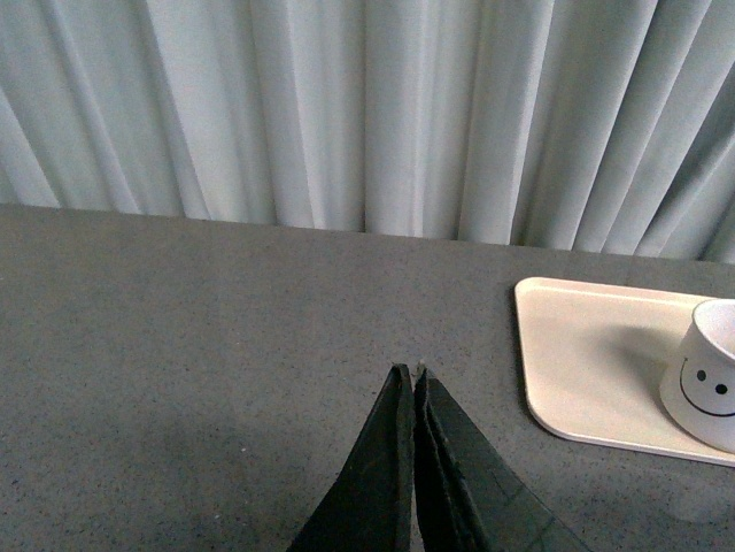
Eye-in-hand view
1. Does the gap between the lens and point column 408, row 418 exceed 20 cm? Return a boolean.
False
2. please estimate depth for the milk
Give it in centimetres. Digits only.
Milk not visible.
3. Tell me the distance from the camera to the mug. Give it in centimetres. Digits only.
33.1
